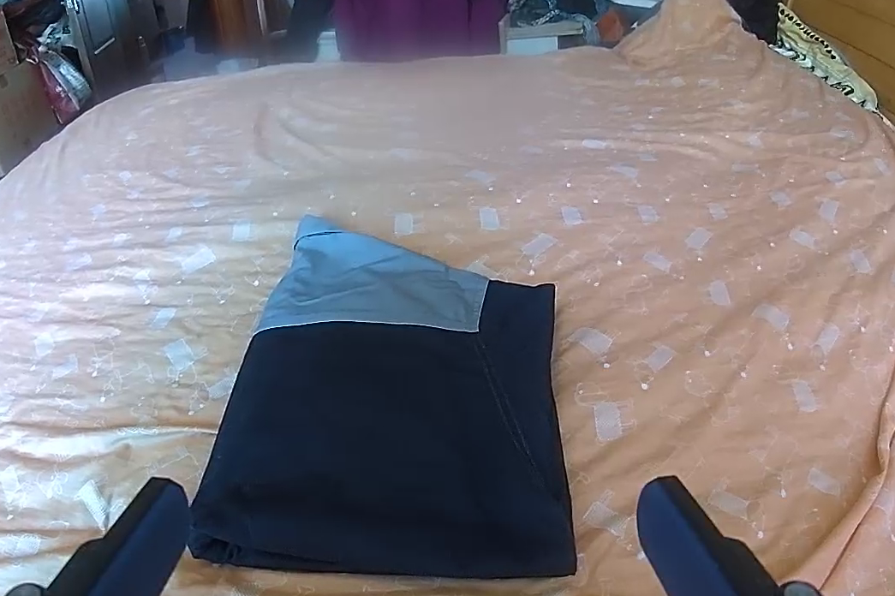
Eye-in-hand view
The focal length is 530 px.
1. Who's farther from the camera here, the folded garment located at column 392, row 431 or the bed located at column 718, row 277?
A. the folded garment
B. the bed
B. the bed
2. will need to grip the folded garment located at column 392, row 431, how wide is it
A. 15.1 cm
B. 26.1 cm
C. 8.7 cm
B. 26.1 cm
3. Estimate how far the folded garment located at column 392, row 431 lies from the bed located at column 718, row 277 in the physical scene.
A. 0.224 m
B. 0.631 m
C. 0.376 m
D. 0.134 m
C. 0.376 m
